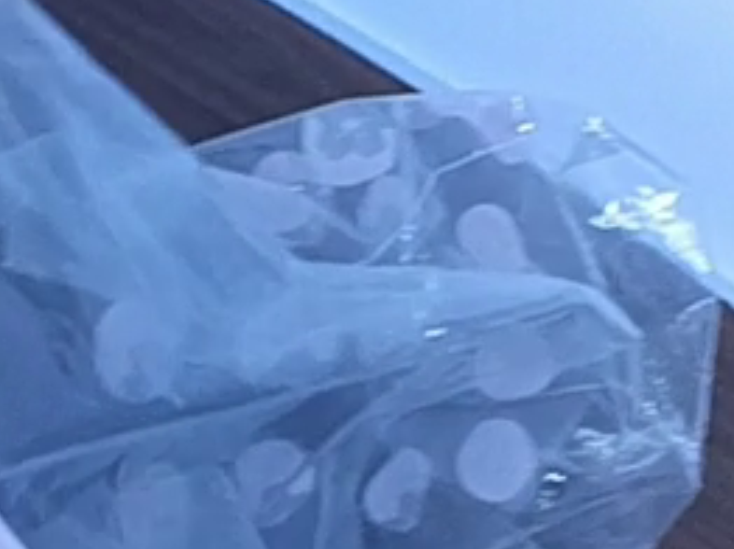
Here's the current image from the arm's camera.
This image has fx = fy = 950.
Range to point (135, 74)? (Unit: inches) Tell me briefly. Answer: Relative to the camera, point (135, 74) sits at a depth of 17.4 in.
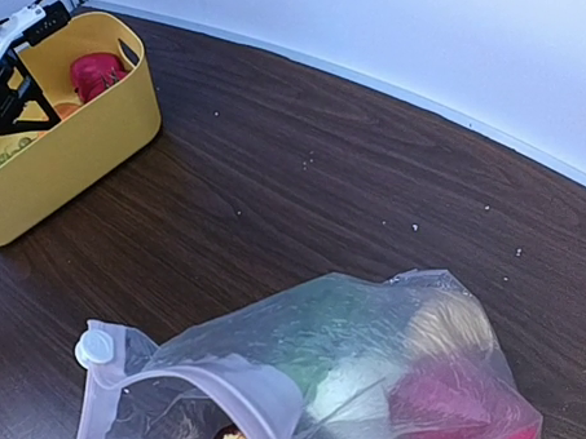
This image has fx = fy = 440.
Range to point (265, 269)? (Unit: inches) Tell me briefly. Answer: Relative to the camera, point (265, 269) sits at a depth of 16.6 in.
